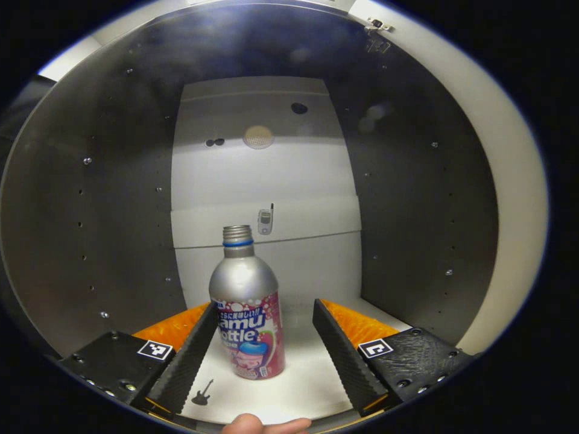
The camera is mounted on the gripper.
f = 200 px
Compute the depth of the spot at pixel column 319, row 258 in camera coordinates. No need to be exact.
roughly 33 cm
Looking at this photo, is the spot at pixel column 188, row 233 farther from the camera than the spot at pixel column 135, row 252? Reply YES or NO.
YES
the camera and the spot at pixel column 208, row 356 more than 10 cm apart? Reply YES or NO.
YES
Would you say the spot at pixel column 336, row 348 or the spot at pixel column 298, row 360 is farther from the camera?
the spot at pixel column 298, row 360
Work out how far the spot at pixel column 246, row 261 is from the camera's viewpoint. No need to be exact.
roughly 15 cm
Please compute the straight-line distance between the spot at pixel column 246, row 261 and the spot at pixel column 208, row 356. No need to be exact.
roughly 19 cm
